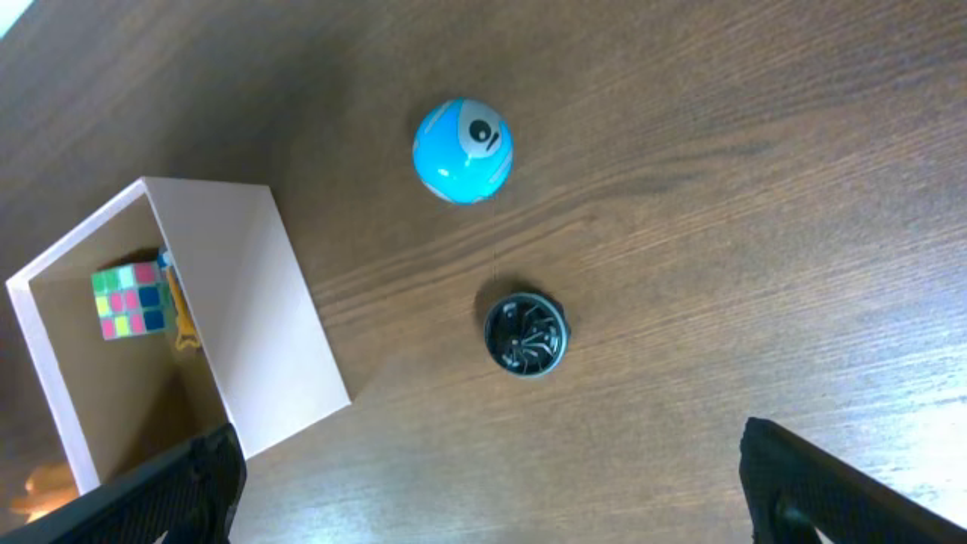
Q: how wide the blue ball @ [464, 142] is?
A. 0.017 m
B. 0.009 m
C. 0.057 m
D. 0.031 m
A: C
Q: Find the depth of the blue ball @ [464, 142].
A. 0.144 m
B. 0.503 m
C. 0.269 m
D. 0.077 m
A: C
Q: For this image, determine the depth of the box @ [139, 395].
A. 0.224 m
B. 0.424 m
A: B
